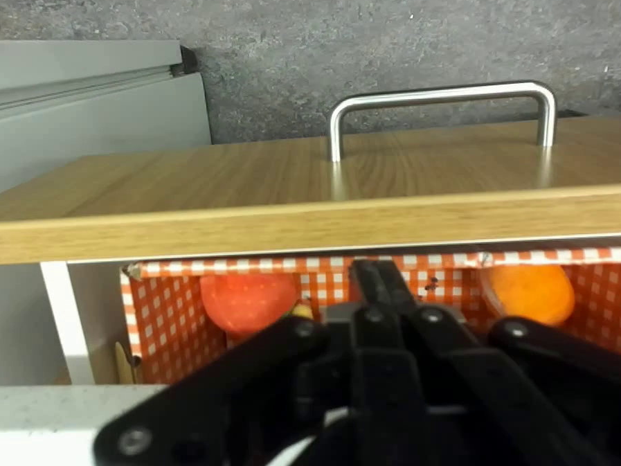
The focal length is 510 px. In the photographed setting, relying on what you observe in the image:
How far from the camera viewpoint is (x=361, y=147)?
280 mm

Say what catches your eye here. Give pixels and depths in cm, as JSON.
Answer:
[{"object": "red-checked box", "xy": [172, 325], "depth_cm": 27.0}]

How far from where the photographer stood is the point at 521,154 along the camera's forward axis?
236 millimetres

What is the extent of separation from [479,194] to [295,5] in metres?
0.884

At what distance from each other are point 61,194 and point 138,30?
0.882m

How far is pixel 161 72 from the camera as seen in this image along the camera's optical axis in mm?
820

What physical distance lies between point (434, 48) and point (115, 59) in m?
0.614

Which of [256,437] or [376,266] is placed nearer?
[256,437]

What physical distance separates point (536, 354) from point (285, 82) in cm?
96.3

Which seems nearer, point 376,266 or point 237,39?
point 376,266

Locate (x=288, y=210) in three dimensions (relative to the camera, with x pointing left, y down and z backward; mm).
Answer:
(9, -8, -192)

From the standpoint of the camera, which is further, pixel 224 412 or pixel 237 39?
pixel 237 39

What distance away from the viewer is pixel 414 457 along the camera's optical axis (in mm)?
75

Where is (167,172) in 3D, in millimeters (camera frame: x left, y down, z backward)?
(76, -32, -264)

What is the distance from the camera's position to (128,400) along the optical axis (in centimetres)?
21.0

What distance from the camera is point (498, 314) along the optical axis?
0.299 metres

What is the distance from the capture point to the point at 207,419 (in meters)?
0.091

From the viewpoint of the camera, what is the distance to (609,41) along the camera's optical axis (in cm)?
95.1
